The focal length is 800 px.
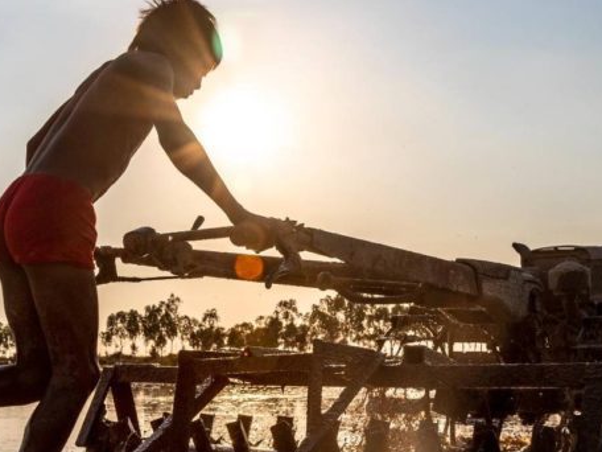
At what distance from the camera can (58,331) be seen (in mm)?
3203

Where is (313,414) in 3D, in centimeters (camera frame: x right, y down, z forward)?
(9, 133, 557)

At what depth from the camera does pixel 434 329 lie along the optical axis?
8.93m

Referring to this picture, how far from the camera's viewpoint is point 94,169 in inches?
131

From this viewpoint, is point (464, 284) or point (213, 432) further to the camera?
point (213, 432)

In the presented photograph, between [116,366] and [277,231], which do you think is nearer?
[277,231]

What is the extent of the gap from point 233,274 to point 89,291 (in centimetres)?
189

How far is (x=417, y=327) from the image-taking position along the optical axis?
8409 millimetres

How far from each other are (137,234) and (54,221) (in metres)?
1.02

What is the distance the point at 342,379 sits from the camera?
5941mm

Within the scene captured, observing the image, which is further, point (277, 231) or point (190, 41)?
point (277, 231)

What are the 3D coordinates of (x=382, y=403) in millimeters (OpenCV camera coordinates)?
(741, 1627, 7244)

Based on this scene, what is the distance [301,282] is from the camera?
5.58 m

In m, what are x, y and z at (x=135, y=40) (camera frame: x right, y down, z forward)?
(-0.79, -0.87, 3.82)

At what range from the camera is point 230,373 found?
6.08m

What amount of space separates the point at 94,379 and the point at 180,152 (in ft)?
3.46

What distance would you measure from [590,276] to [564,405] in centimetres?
234

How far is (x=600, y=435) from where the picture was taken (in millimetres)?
5121

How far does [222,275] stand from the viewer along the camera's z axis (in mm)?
5065

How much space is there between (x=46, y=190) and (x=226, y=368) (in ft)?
10.4

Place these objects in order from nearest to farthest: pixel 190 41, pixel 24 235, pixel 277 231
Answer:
1. pixel 24 235
2. pixel 190 41
3. pixel 277 231

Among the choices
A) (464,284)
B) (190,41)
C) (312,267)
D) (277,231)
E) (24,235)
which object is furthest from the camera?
(464,284)

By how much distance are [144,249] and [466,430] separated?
11401mm
